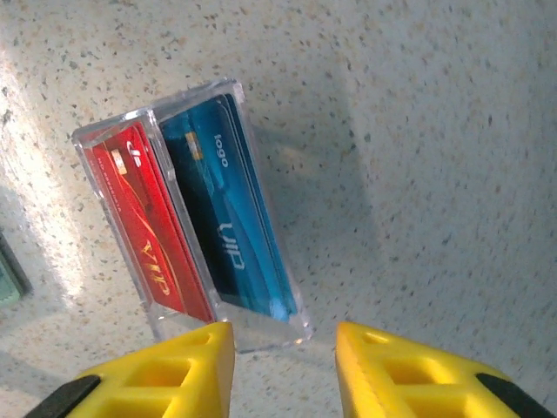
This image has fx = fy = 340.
Operator: Camera distance of pixel <458, 231>? Measure in metres.
Robot: 0.199m.
Operator: How much further away from here is pixel <383, 183> than pixel <282, 248>? Measure in metres.
Robot: 0.064m.
Operator: Camera distance of pixel <171, 16>? Measure in metres.
Robot: 0.161m.
Operator: By what amount is pixel <530, 219> deeper than pixel <428, 360>? Measure in metres.
Robot: 0.131m.
Operator: What's the range from the camera to pixel <162, 117>? Measure in metres.
Robot: 0.125m.
Operator: How far would I have to move to get from pixel <530, 219> to pixel <162, 117> in a straight line? Measure in metres.
Robot: 0.211m.
